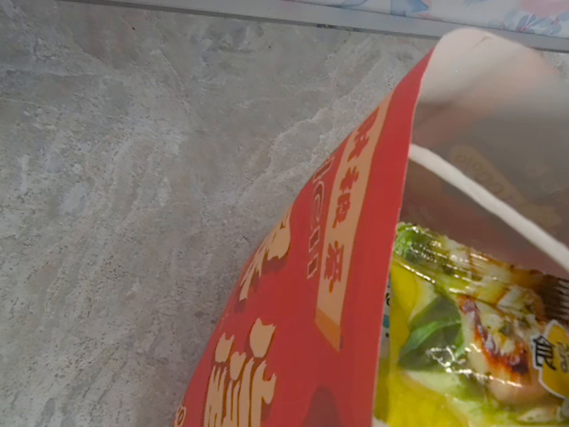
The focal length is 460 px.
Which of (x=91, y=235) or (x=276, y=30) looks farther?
(x=276, y=30)

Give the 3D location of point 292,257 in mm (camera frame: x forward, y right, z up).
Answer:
(176, 4, -16)

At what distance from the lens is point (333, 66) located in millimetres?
463

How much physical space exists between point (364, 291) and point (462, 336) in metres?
0.05

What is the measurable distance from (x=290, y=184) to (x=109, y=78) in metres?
0.15

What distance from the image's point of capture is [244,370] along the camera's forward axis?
189 mm

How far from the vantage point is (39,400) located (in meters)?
0.30

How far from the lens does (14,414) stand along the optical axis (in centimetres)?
29.6

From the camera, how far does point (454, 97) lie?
0.512 ft

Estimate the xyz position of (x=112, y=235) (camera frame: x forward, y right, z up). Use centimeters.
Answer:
(34.5, -11.3, -1.5)

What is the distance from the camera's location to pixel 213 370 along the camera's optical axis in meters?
0.23

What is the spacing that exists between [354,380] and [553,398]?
89 millimetres

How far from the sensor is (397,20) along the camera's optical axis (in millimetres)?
531

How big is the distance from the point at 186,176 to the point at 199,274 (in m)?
0.07

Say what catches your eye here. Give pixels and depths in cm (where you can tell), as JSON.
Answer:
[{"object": "white cord handle", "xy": [545, 245]}, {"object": "yellow packet", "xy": [480, 422], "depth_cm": 13.7}]

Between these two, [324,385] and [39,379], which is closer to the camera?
[324,385]

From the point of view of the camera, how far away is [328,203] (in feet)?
0.50

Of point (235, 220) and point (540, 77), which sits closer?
point (540, 77)
